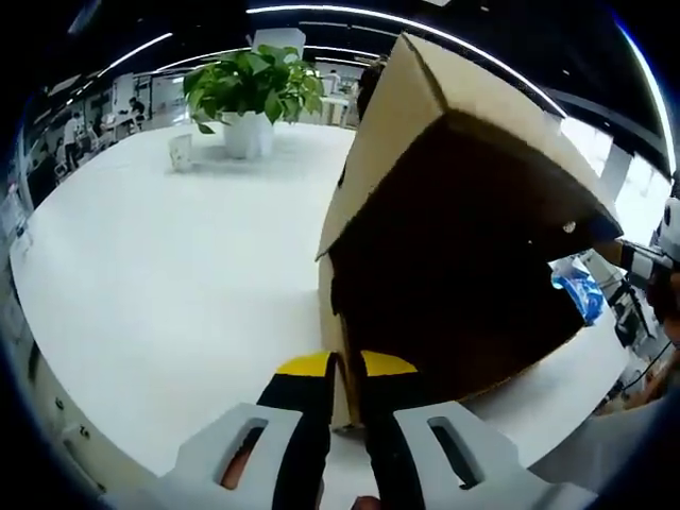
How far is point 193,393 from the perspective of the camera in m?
0.130

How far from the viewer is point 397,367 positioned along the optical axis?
0.085 m

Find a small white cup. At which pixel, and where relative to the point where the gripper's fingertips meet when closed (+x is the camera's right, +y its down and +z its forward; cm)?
[181,151], offset (-39.2, -29.1, 25.6)

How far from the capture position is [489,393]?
0.170 meters

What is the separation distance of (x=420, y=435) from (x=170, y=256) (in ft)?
1.046

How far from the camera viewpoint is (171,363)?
140 millimetres

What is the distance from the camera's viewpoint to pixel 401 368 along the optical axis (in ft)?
0.278

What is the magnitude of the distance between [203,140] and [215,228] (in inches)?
23.14

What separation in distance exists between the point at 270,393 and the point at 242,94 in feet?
1.660

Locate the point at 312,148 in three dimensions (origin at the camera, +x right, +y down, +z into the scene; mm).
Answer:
(-108, -319, 625)

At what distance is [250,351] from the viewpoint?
0.175 m

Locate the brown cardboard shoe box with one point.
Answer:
(456, 276)

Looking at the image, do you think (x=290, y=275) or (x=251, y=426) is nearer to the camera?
(x=251, y=426)

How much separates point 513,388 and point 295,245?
0.332 metres

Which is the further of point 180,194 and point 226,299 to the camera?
point 180,194

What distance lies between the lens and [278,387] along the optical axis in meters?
0.072

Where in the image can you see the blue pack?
(579, 289)

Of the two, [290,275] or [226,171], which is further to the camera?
[226,171]

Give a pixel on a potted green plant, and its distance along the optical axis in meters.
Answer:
(254,90), 0.345 meters

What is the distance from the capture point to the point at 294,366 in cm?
8.9

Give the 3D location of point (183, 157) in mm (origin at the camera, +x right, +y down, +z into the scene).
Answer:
(-392, -226, 390)

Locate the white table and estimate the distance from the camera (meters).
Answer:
[181,266], 0.224 meters
